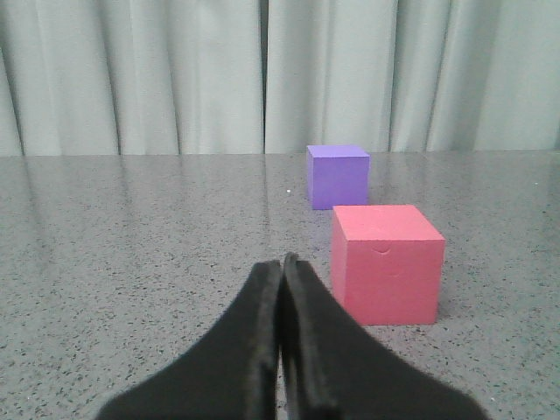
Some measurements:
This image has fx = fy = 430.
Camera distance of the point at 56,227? It's about 0.435 m away.
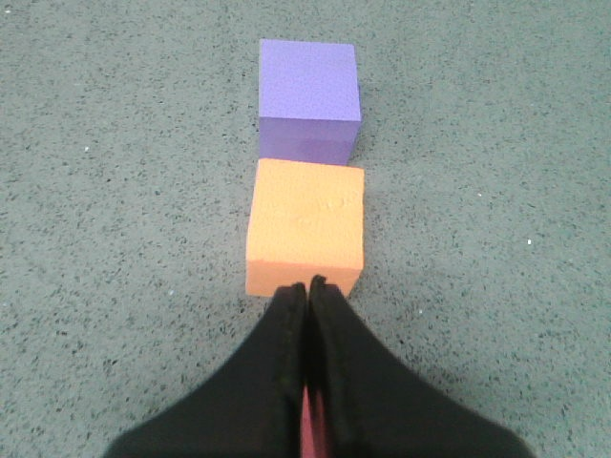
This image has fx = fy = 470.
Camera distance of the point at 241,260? It's about 0.295 m away.
